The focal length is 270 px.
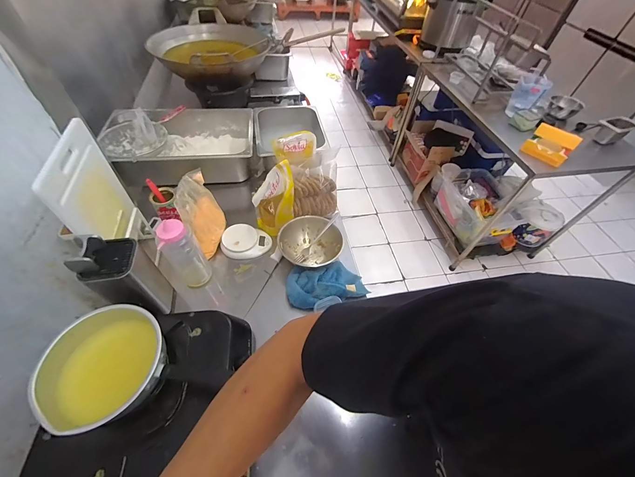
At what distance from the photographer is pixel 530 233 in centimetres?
174.4

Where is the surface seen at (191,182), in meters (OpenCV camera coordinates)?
(-0.360, -0.159, 0.775)

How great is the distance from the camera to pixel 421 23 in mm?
2148

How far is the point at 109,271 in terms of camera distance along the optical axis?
56.0 cm

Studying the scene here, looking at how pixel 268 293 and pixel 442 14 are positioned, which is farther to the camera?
pixel 442 14

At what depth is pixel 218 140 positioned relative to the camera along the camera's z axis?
1184 mm

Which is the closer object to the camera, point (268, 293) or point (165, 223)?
point (165, 223)

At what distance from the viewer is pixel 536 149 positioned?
50.52 inches

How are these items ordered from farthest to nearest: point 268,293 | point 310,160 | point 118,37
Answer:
point 118,37, point 310,160, point 268,293

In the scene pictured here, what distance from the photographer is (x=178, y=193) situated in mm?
689

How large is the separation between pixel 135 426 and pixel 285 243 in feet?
1.769

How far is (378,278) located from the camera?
1819 mm

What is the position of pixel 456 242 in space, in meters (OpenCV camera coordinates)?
(0.971, 0.031, 1.888)

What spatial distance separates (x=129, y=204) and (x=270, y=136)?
0.603 m

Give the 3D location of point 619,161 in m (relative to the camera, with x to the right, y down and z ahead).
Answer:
(1.495, -0.381, 1.342)

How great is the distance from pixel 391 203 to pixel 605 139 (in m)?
1.272

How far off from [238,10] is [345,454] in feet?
7.545

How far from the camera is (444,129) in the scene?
2137mm

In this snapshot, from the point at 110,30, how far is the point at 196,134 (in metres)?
0.729

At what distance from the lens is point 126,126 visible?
1.010m

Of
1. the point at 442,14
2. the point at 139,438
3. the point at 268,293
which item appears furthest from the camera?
the point at 442,14

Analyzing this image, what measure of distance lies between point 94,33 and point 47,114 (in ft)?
2.851

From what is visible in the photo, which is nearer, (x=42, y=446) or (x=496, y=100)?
(x=42, y=446)
